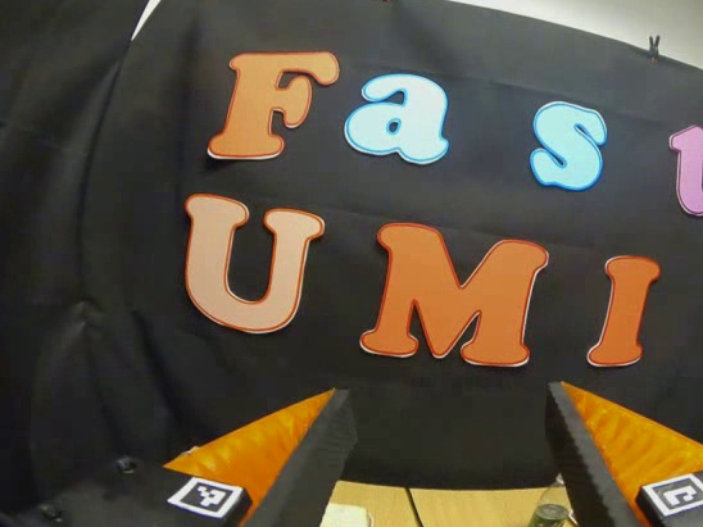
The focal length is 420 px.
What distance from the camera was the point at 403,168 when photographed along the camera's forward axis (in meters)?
0.819

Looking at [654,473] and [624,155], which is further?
[624,155]

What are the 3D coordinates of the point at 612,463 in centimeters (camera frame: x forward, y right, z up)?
(8.4, 6.6, -6.7)

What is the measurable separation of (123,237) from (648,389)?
1281 millimetres

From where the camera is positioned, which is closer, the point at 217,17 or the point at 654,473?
the point at 654,473

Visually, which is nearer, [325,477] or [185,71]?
[325,477]

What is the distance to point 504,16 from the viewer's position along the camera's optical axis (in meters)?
0.829

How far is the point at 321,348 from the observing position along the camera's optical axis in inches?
32.62

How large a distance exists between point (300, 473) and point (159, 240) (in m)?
0.869

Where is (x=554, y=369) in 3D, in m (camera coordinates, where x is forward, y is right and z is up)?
(0.779, 0.419, -0.276)

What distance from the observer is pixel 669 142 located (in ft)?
2.506

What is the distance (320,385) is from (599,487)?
2.621ft

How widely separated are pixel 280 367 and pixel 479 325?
1.391 ft

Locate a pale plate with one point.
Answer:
(345, 523)

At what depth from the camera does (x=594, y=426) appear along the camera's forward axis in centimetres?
10.5

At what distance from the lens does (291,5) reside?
0.880 metres

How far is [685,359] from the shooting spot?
2.432ft

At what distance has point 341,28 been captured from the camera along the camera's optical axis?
0.861m
